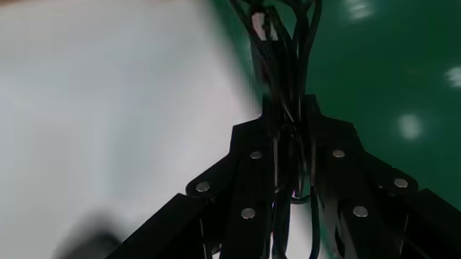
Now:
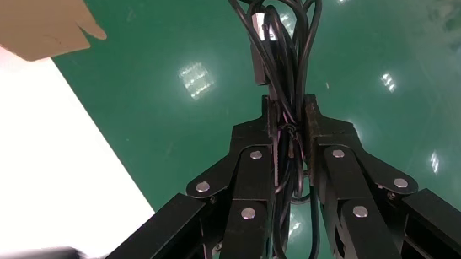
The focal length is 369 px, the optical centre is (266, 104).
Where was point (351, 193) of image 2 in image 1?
on the gripper
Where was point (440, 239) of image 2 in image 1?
on the gripper
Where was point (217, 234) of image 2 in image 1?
on the gripper
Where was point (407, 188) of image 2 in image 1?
on the gripper
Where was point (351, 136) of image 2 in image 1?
on the gripper
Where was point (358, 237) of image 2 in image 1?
on the gripper
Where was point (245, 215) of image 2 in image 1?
on the gripper
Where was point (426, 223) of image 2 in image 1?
on the gripper
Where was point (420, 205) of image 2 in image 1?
on the gripper
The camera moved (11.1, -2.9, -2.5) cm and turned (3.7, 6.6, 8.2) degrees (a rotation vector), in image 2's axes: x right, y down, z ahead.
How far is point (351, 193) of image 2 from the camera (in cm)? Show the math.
Match in image 1: it moves with the camera, so can't triangulate
Estimated depth ≈ 9.6 cm
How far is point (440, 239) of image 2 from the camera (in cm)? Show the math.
Match in image 1: it moves with the camera, so can't triangulate
Estimated depth ≈ 8.5 cm
